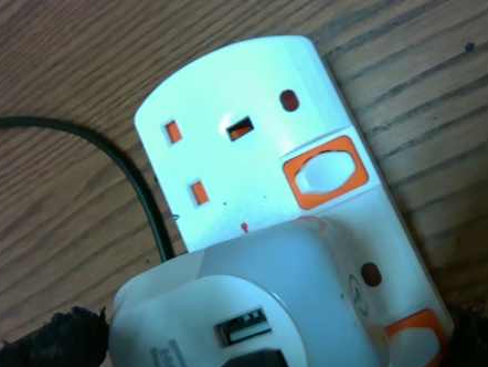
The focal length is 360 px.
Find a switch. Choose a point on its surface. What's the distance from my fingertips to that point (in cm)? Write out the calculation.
Where the fingertips would meet: pixel (279, 329), depth ~ 9.5 cm
Switch: pixel (326, 171), depth ~ 10.3 cm
Forward = object depth - fingertip depth = 10.3 - 9.5 = 0.8 cm
Right of the fingertips ~ 1.3 cm
Down from the fingertips ~ -4.2 cm
Straight-line distance = sqrt(forward**2 + right**2 + down**2) = sqrt(0.8**2 + 1.3**2 + (-4.2)**2) = 4.5 cm
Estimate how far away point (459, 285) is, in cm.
11.4
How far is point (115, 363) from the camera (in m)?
0.089
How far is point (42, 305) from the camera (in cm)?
18.2
